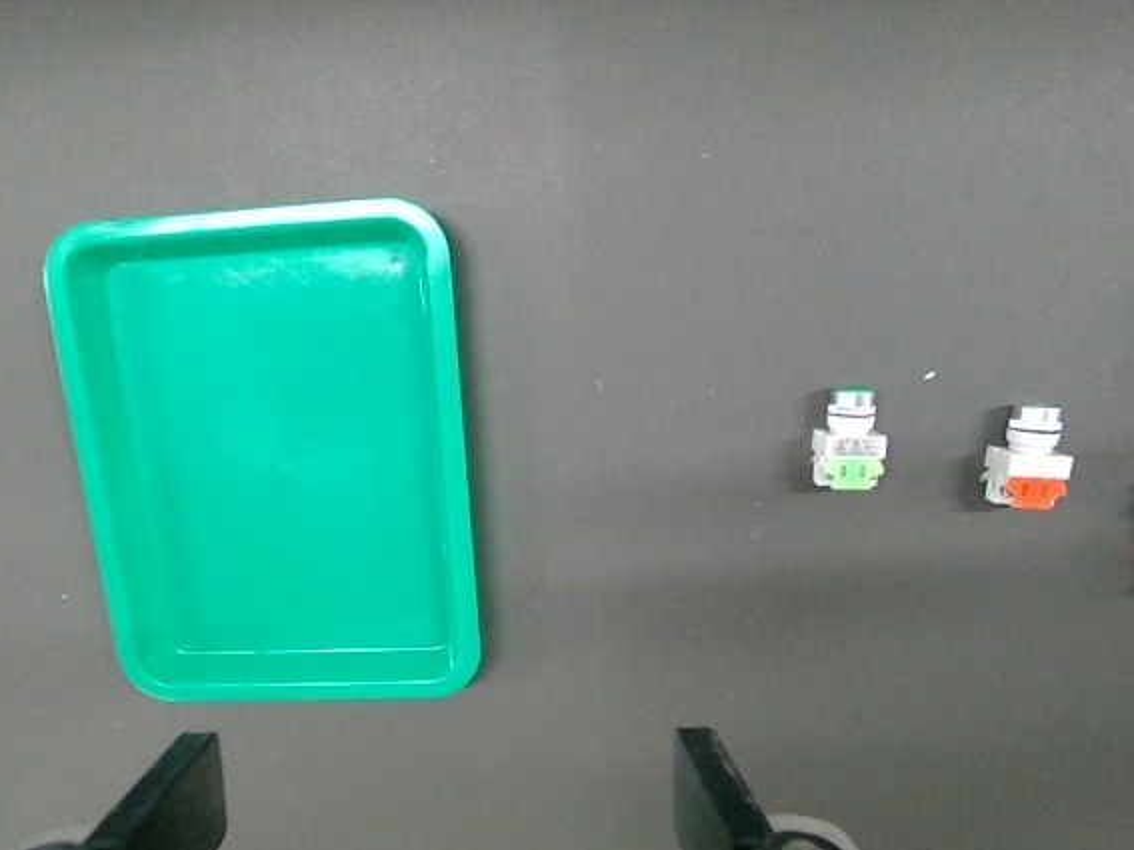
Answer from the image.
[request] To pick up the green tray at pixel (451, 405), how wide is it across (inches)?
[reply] Approximately 10.6 inches
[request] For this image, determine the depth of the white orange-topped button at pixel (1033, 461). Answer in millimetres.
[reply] Approximately 469 millimetres
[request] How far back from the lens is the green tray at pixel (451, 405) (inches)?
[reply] Approximately 19.3 inches
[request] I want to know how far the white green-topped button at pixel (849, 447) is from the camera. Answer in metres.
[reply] Approximately 0.476 metres
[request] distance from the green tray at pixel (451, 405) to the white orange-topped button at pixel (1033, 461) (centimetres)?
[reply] Approximately 35.8 centimetres
